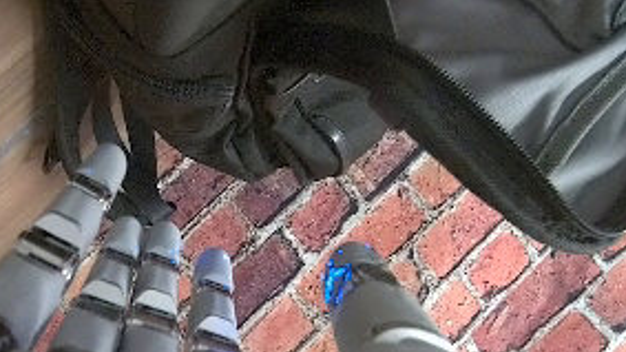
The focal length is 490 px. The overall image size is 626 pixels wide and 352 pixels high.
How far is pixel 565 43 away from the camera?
22.0 centimetres

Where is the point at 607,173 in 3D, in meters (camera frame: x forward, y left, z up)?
(0.216, -0.105, -0.002)

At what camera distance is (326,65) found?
227 millimetres

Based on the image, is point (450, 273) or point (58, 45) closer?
point (58, 45)

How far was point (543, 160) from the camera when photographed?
0.660ft

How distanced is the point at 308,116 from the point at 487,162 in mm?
192

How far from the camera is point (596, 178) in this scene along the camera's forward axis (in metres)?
0.214

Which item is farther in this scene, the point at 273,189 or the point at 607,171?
the point at 273,189

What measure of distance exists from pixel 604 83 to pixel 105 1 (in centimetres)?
19.0

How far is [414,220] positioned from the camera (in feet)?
2.287

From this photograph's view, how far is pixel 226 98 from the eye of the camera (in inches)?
10.59

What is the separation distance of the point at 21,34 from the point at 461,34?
9.55 inches

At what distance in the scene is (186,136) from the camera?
1.097 ft

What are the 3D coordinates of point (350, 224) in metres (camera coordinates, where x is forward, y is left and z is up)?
(0.681, -0.045, -0.063)

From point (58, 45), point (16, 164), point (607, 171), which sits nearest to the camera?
point (607, 171)

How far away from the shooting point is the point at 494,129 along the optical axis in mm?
194

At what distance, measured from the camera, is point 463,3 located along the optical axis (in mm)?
223

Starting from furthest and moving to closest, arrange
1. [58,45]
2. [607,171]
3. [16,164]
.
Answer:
[16,164] > [58,45] > [607,171]

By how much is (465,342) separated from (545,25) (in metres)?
0.544

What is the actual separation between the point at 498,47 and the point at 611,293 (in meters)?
0.643

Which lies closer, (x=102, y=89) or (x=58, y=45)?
(x=58, y=45)

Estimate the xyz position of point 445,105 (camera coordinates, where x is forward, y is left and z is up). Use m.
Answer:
(0.198, -0.044, 0.021)

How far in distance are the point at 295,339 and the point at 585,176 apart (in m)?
0.485
